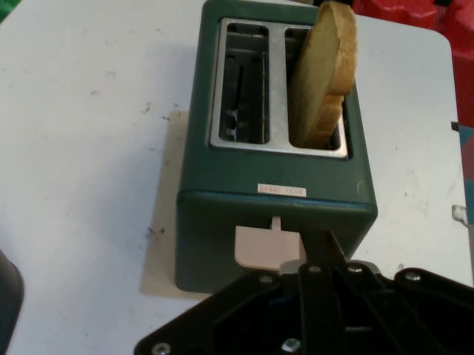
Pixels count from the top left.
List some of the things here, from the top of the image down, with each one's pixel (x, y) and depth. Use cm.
bread slice: [324, 73], 31.0 cm
green toaster: [241, 166], 28.7 cm

